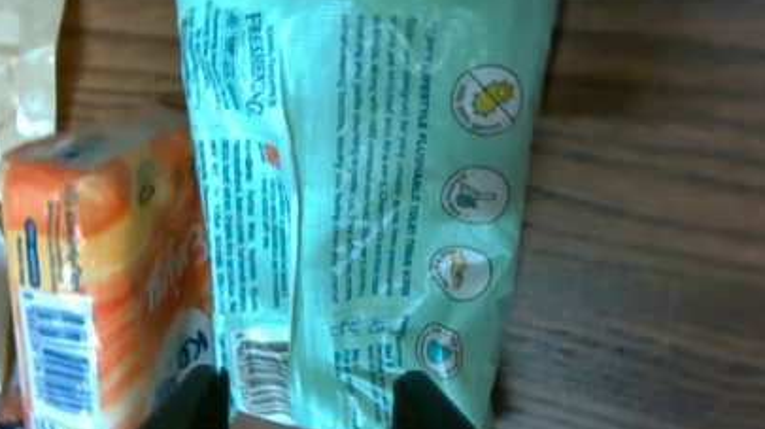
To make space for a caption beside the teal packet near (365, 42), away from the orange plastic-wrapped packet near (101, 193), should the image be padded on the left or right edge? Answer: Right.
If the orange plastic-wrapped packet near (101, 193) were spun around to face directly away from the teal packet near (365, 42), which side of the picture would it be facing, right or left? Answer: Left.
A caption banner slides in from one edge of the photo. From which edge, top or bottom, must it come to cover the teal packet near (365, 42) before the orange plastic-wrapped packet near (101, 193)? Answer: Top.
